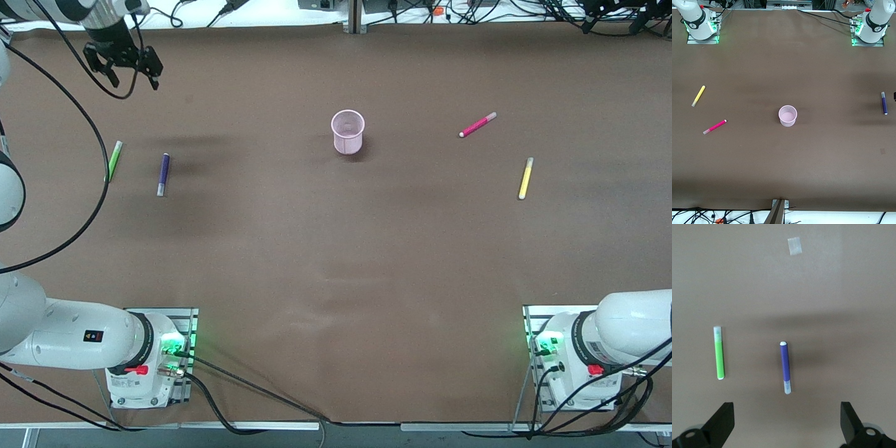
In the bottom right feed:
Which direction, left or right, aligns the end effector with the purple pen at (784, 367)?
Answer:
Aligning the TCP with the purple pen at (784, 367) requires a shift to the left.
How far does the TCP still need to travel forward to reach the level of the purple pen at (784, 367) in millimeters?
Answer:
Only counting the approach direction, the purple pen at (784, 367) is forward of the fingertip plane by 258 millimeters.
